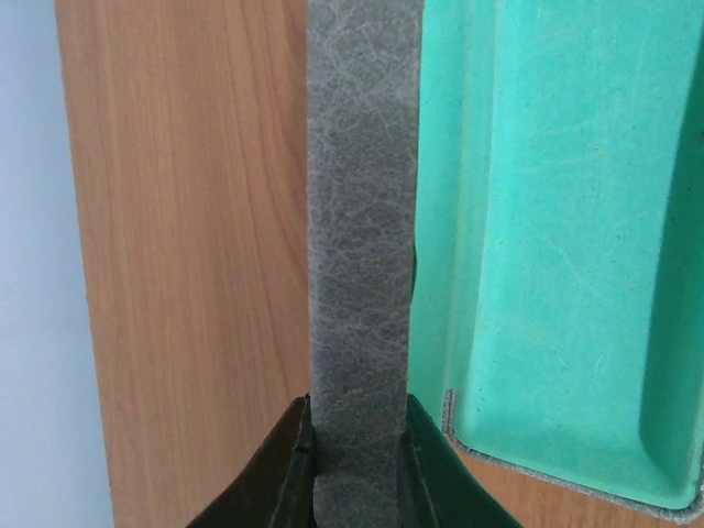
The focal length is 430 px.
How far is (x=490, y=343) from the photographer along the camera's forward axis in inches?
5.66

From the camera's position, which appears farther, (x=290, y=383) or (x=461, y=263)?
(x=290, y=383)

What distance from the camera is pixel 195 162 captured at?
0.215m

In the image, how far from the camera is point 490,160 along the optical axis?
13.5cm

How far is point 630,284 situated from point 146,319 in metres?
0.250

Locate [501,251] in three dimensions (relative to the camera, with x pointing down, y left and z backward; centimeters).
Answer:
(-0.5, -4.9, -13.8)

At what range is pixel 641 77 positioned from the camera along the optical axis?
112mm

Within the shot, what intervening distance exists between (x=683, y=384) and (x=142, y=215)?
25.6 cm

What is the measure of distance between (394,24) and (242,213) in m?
0.154

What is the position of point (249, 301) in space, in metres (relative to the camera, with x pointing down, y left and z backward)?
(0.018, 0.048, -0.211)

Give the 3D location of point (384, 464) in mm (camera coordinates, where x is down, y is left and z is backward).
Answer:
(29, -5, -62)

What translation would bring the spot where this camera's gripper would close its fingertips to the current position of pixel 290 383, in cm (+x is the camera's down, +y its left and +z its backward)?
(2.1, 2.9, -10.9)

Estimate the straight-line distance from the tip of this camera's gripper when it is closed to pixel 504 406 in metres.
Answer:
0.071

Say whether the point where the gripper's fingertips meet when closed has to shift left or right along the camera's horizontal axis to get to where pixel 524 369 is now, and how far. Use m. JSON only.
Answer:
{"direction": "right", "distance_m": 0.056}

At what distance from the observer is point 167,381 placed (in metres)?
0.262

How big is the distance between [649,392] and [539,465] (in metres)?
0.040

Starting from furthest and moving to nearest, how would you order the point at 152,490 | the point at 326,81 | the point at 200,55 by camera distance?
the point at 152,490 > the point at 200,55 > the point at 326,81

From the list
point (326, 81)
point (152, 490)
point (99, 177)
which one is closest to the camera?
point (326, 81)

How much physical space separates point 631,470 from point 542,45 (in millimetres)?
126

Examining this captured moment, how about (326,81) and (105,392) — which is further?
(105,392)

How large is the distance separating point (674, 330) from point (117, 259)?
11.11 inches

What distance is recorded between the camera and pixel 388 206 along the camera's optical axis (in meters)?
0.065

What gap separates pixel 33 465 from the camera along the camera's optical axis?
30.8cm

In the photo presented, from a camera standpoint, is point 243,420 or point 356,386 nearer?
point 356,386

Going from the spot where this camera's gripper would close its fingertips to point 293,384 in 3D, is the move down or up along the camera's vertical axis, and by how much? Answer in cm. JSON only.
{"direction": "down", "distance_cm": 2.1}

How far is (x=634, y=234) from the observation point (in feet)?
0.387

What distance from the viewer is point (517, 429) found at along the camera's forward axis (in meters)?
0.141
